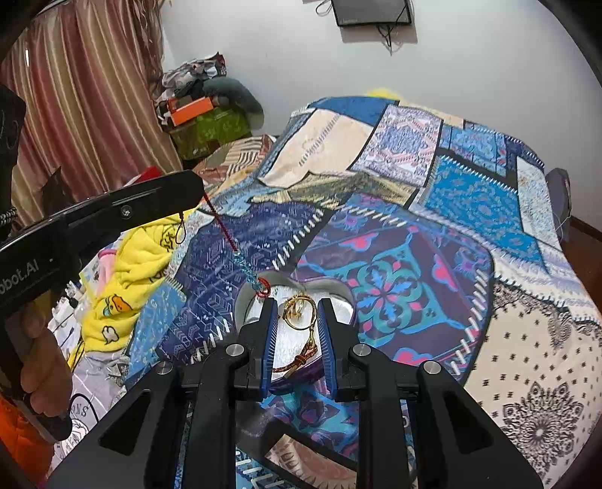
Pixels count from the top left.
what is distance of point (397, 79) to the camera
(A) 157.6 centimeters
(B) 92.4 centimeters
B

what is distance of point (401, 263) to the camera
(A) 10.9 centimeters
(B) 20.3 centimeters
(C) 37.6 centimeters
B

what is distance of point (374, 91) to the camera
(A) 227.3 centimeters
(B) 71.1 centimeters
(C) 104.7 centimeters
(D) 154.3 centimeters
C

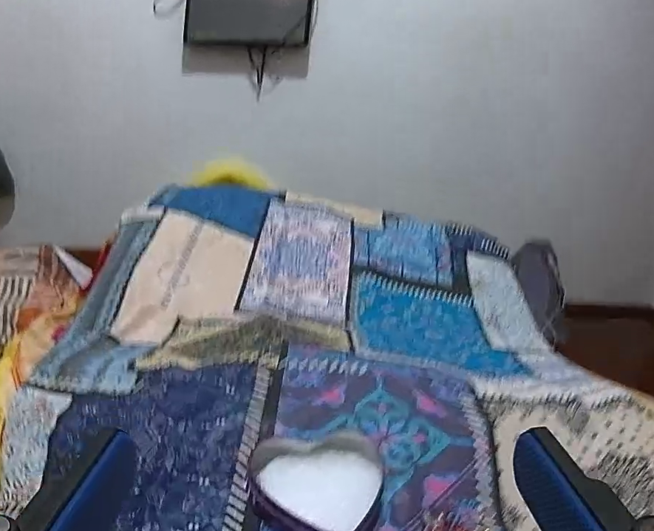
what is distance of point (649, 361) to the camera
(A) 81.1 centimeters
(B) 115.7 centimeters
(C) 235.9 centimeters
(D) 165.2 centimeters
D

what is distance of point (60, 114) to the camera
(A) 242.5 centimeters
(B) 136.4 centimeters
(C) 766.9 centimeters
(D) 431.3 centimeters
B

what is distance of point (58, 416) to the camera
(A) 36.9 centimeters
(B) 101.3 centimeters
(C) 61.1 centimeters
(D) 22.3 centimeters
A

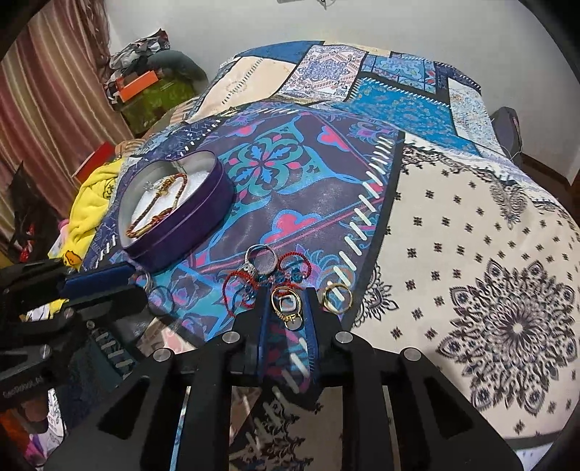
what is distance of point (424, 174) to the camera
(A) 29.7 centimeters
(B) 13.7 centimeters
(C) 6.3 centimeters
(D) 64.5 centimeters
B

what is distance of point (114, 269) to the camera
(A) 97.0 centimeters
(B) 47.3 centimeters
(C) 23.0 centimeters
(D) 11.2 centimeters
D

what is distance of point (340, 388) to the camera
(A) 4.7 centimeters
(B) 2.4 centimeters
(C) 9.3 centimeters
C

